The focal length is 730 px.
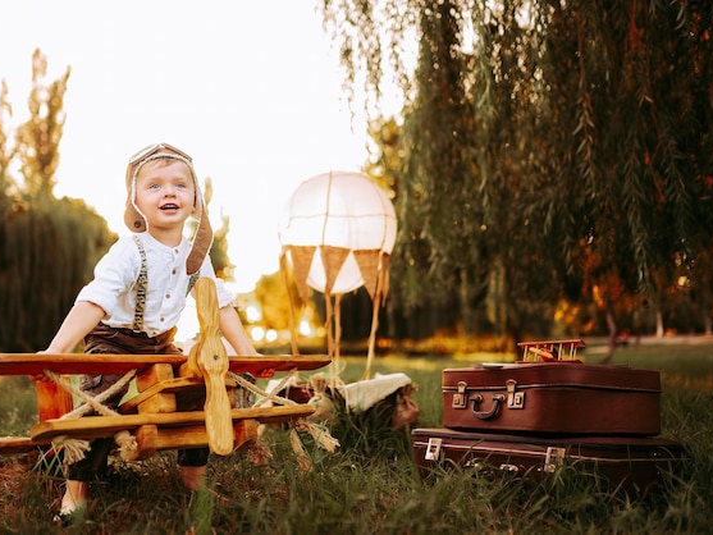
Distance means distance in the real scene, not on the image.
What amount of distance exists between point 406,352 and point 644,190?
48.6ft

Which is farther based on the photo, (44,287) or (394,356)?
(394,356)

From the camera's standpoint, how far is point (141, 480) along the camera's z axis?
107 inches

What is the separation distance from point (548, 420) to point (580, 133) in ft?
6.92

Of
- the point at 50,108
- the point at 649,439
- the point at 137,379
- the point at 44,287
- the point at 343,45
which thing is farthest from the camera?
the point at 50,108

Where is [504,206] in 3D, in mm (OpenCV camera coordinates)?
(1154, -473, 5699)

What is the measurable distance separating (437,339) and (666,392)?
1194 cm

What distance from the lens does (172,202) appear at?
251 centimetres

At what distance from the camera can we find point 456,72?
15.4 feet

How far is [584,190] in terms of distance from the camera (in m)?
4.33

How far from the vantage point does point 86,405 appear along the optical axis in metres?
2.12

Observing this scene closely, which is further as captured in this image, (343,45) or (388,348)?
(388,348)

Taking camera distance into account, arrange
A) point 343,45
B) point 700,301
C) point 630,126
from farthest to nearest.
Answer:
point 700,301 > point 343,45 > point 630,126

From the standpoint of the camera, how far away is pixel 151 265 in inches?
97.7

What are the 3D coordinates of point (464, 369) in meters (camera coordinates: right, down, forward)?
(0.46, 0.43, 3.12)

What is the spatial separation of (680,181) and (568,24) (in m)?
1.23

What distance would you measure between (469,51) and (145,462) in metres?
3.19

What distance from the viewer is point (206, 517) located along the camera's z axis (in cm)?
213

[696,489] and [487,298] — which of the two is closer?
[696,489]

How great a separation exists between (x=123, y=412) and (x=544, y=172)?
323cm

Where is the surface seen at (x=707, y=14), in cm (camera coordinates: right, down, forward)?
(180, -130, 378)

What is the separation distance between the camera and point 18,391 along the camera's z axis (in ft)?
19.5

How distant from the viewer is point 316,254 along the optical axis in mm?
4699
